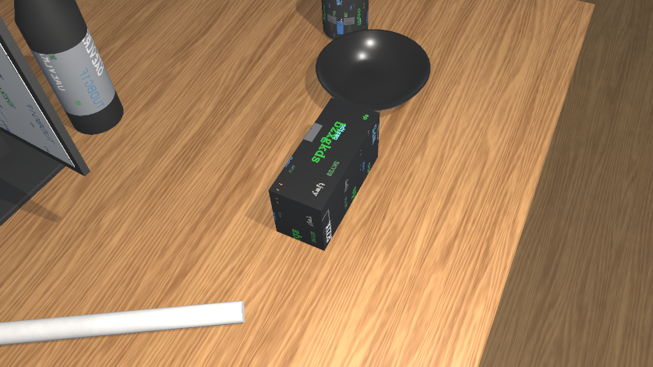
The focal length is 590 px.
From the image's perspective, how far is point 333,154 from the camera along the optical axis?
0.701 meters

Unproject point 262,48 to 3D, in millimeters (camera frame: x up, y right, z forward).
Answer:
(218, -103, 957)

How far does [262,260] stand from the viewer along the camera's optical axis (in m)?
0.720

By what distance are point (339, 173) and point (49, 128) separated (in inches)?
12.09

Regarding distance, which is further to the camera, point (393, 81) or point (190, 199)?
point (393, 81)

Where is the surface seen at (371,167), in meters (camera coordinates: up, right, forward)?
(0.022, 0.060, 0.795)

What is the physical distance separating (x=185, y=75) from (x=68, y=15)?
0.228 m

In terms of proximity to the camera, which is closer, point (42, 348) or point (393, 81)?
point (42, 348)

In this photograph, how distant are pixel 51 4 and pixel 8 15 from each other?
0.417 m

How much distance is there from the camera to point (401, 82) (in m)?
0.889

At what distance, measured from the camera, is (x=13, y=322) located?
0.657 meters

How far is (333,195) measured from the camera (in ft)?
2.232

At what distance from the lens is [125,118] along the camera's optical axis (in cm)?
87.4

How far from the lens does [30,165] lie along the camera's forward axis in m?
0.814

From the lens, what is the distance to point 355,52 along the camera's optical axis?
91.4 centimetres

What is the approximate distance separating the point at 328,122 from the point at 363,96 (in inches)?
6.39
